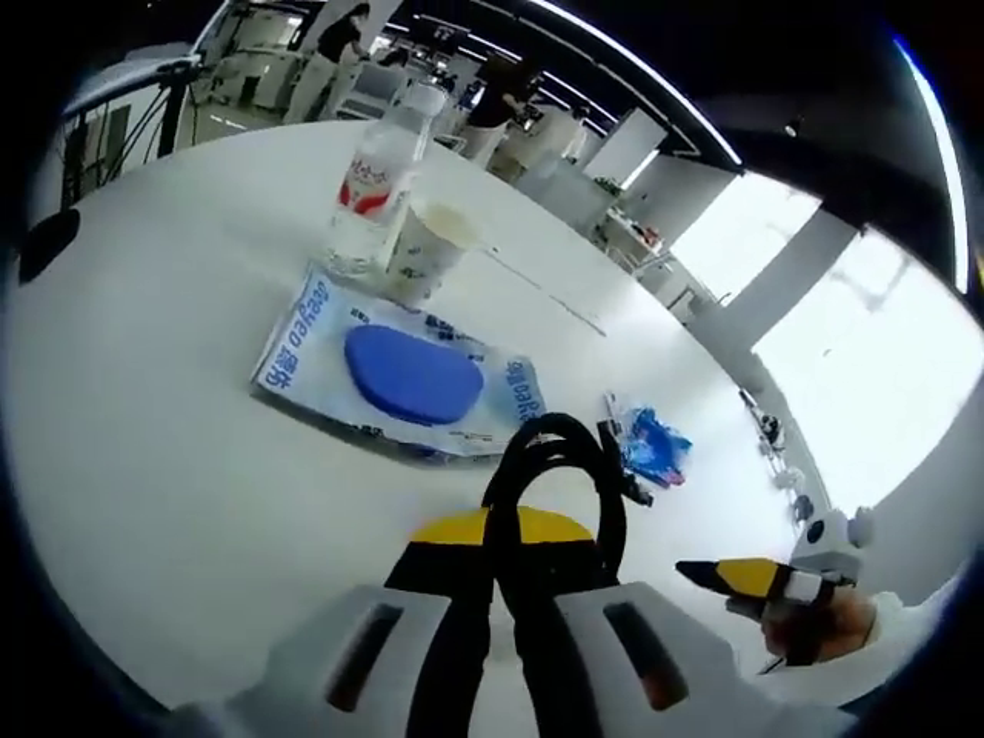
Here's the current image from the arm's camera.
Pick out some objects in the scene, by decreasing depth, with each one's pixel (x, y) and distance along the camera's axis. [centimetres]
1. blue crumpled wrapper: [649, 448], 36.7 cm
2. white paper cup: [434, 237], 23.1 cm
3. blue oval case: [403, 375], 22.0 cm
4. clear plastic bottle: [372, 199], 21.0 cm
5. white blue plastic package: [302, 362], 17.9 cm

